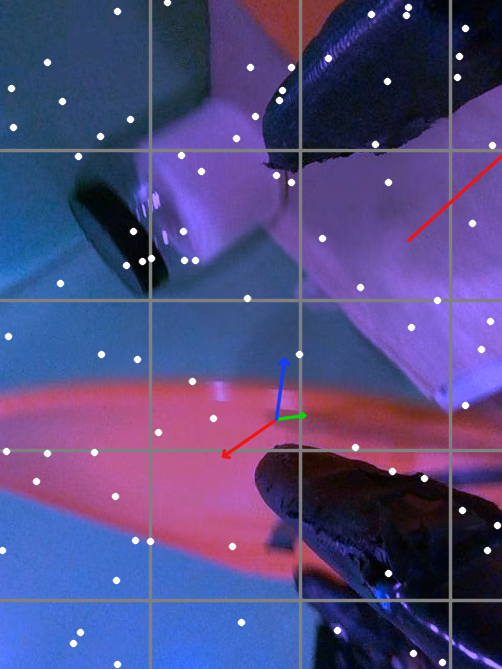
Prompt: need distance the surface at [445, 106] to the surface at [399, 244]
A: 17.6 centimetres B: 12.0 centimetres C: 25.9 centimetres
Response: C

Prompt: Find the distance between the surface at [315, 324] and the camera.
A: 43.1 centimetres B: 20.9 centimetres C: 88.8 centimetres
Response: A

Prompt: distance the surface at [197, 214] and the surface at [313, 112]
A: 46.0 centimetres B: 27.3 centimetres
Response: B

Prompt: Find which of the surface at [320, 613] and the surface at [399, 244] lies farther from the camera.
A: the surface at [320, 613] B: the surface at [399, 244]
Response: B

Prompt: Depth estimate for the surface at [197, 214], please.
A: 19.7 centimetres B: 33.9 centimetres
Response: B

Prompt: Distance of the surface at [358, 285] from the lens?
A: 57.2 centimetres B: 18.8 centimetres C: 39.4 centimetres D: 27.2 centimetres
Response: C

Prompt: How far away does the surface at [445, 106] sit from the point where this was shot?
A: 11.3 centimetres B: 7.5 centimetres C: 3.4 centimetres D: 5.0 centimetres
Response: B

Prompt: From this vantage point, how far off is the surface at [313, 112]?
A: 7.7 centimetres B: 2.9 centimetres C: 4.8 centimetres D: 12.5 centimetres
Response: A

